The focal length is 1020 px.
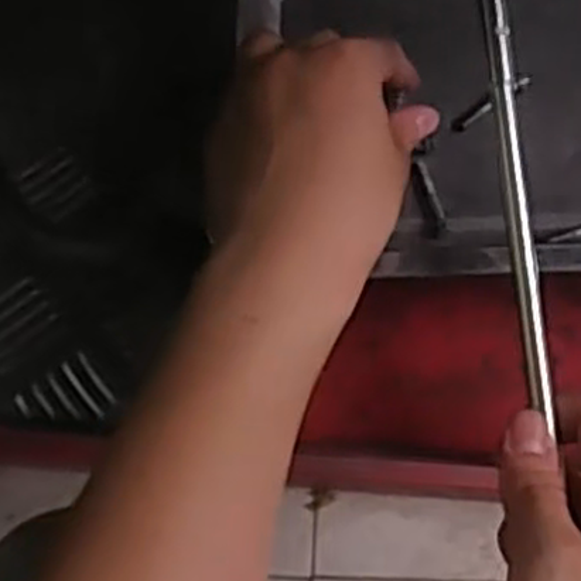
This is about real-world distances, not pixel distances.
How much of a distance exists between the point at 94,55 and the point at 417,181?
191mm

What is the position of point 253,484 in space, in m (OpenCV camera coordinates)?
(-0.012, 0.066, 0.356)

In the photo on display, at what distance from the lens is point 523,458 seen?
36.5 cm

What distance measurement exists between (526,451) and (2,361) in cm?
24.0

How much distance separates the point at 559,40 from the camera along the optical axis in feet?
1.650

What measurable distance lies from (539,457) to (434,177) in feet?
0.526

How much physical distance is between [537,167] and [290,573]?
21.72 inches

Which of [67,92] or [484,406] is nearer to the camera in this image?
[484,406]

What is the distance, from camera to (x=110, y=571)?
0.336m

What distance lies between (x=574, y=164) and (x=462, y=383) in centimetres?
12.1

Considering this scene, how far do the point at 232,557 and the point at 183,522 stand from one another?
0.069 feet

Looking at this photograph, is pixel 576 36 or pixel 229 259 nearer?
pixel 229 259

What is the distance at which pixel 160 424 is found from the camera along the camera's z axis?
13.88 inches

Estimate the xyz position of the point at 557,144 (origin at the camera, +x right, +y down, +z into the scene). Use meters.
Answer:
(0.130, -0.070, 0.481)

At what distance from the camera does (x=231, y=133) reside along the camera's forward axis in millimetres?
408

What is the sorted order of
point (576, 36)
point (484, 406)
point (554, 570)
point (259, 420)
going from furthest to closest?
point (576, 36), point (484, 406), point (259, 420), point (554, 570)

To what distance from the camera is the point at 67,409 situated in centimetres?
45.9

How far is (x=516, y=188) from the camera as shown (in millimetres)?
380

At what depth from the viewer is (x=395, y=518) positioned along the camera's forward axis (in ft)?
3.023

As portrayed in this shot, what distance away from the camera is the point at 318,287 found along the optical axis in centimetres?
36.9

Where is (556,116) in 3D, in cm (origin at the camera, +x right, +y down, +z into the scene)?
(13.1, -8.5, 48.7)

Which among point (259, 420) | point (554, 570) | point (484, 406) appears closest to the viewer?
point (554, 570)

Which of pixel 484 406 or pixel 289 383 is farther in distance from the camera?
pixel 484 406
